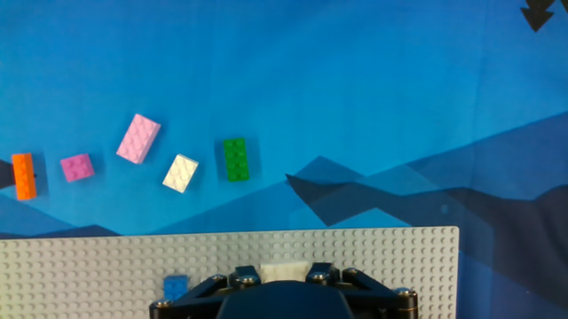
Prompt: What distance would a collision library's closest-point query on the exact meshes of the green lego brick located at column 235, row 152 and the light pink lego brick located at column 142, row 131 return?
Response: 5 centimetres

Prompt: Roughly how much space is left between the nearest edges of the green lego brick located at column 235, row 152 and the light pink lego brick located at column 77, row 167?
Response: 9 centimetres

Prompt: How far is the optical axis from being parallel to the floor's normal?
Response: 6°

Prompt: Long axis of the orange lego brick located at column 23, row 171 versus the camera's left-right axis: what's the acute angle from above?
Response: 86°

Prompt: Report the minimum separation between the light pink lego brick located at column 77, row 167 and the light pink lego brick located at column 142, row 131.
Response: 2 centimetres

